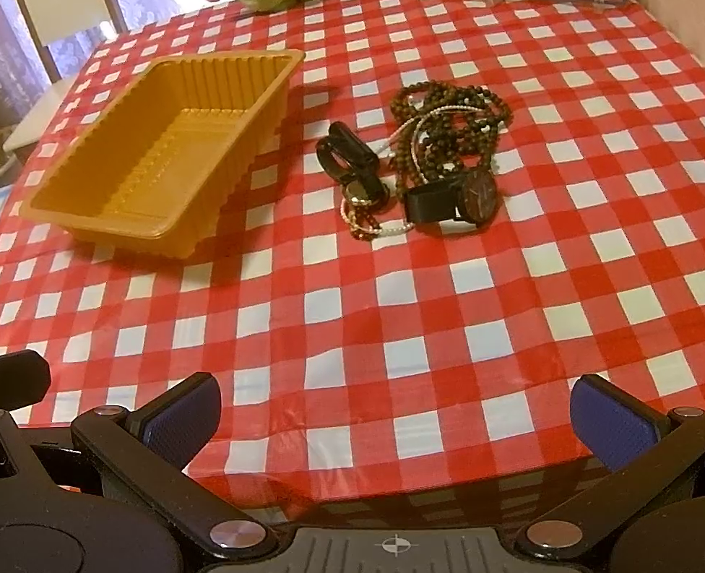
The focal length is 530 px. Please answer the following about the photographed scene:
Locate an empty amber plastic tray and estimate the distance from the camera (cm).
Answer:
(165, 153), 56.3 cm

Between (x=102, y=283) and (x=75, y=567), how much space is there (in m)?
0.456

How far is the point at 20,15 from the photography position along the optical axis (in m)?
1.481

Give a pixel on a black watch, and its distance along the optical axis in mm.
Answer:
(455, 198), 383 mm

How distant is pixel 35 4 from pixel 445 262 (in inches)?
70.82

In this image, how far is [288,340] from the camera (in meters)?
0.379

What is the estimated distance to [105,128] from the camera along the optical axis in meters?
0.528

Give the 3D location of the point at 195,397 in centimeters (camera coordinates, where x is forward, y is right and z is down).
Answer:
(11.6, -3.5, 2.5)

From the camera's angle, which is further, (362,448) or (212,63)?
(212,63)

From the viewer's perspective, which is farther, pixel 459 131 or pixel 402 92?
pixel 402 92

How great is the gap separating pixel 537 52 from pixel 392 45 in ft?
0.569

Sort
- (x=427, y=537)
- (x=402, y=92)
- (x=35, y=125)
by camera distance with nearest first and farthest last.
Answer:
(x=427, y=537) < (x=402, y=92) < (x=35, y=125)

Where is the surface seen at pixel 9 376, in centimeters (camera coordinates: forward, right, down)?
(15.5, -11.7, 3.2)

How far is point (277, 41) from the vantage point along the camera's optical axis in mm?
672

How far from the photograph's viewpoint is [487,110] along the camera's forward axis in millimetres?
476

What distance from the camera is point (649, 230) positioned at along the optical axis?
1.182 ft

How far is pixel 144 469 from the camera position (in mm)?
74

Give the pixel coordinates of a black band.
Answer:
[345,157]

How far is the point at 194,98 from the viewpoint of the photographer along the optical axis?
593 millimetres

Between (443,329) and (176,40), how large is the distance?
66.6 cm
